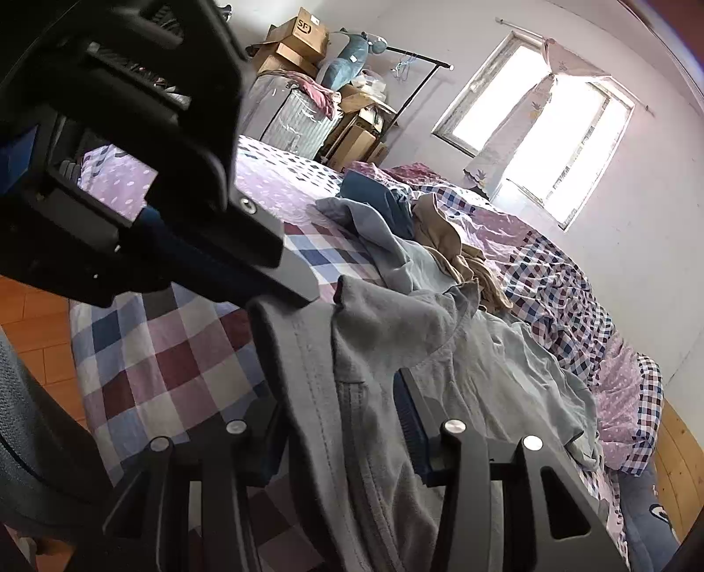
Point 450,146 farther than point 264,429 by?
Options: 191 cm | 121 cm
121 cm

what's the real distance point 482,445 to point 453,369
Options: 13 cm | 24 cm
13 cm

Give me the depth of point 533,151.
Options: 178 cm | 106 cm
106 cm

